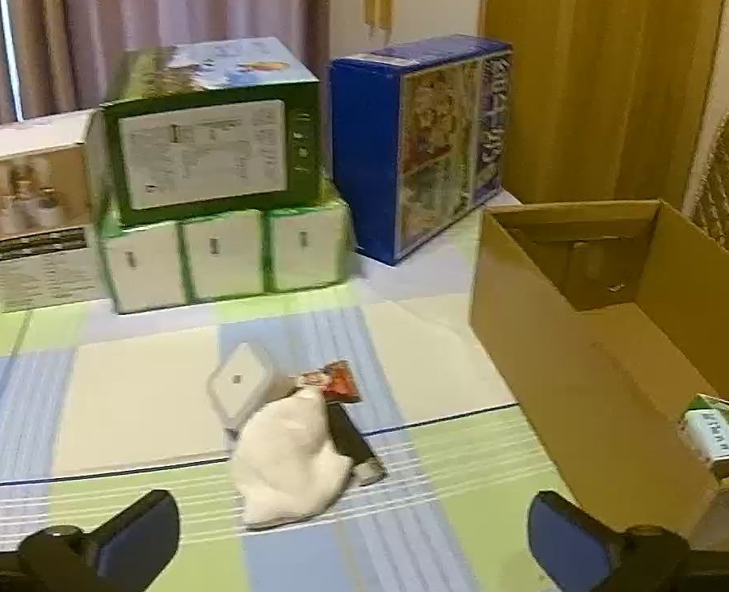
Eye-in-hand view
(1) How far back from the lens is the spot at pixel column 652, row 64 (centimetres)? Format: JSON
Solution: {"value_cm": 90}
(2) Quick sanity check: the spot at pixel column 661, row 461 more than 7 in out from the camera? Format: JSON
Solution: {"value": true}
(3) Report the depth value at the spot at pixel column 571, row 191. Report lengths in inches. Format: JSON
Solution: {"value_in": 39}
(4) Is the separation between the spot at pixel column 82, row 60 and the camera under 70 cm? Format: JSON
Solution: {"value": false}
